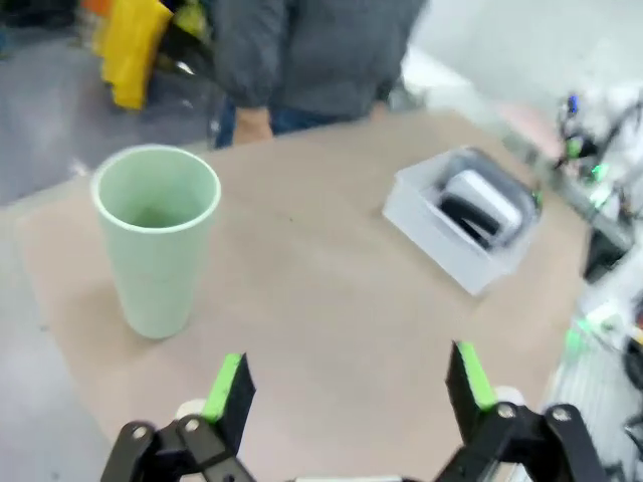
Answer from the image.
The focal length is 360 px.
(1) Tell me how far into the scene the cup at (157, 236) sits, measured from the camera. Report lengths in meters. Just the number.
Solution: 0.193
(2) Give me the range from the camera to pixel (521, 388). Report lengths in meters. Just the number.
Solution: 0.418
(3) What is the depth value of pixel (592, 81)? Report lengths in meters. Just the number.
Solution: 2.227
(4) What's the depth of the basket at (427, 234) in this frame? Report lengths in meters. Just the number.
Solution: 0.509
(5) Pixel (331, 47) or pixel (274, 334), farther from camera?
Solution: pixel (331, 47)
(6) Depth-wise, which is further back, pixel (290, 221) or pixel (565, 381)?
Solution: pixel (565, 381)
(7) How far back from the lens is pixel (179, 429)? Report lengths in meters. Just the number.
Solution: 0.088
